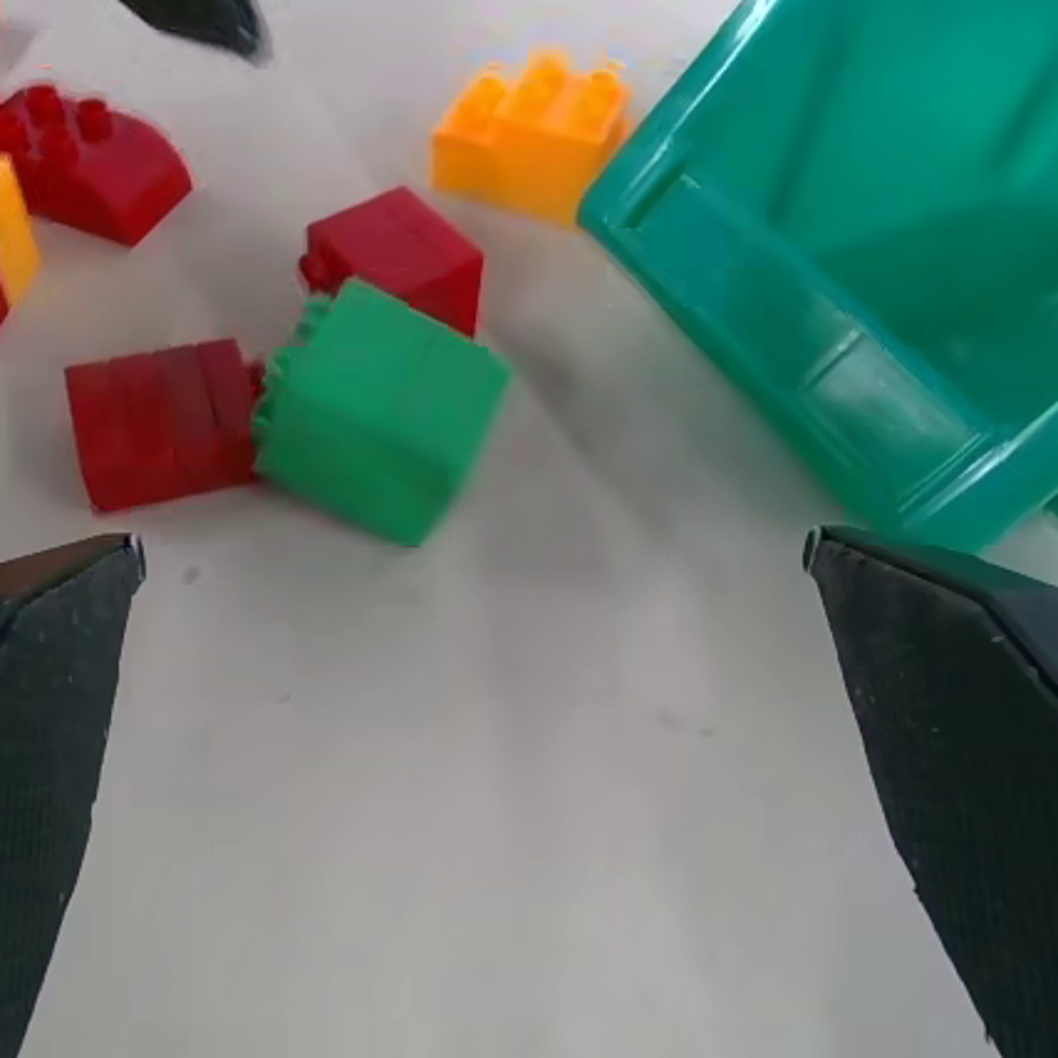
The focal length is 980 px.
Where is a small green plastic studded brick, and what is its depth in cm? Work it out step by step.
Position in the image: (380, 405)
Edges: (271, 360), (475, 461)
Span in the image = sqrt((475 - 271)^2 + (461 - 360)^2) = 228 px
True span ≈ 4.2 cm
Distance from the camera = focal length * true span / span in the image = 980 * 4.2 / 228 = 18.1 cm
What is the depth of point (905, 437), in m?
0.17
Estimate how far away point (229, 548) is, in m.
0.20
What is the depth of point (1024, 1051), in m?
0.07
